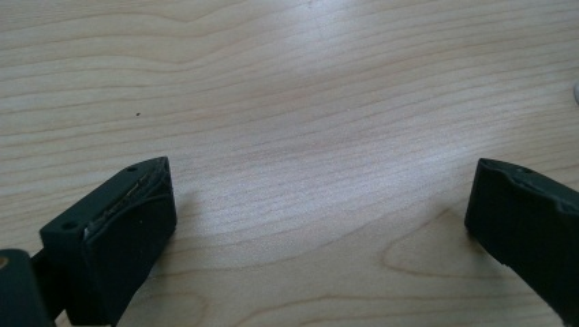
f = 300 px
Comparing the spot at column 512, row 202 and the spot at column 525, row 108, the more distant object is the spot at column 525, row 108.
The actual distance between the spot at column 359, row 145 and the spot at column 484, row 100 is close to 5 cm.
distance from the spot at column 292, row 113 to the spot at column 388, row 23 is roughly 6 cm
The estimated depth of the spot at column 119, row 109 from the camera is 12 cm.
Comparing the spot at column 359, row 145 and the spot at column 388, row 23, the smaller distance from the camera belongs to the spot at column 359, row 145.
